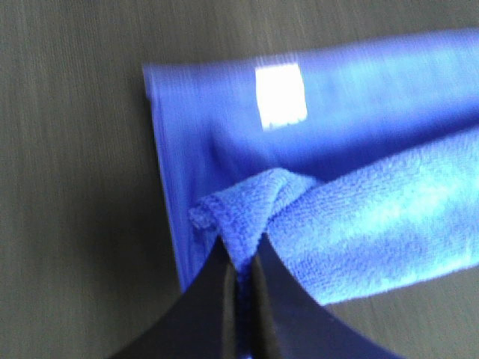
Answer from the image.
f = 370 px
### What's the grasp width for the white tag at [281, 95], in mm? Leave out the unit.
26

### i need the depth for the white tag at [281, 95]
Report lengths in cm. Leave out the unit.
19.1

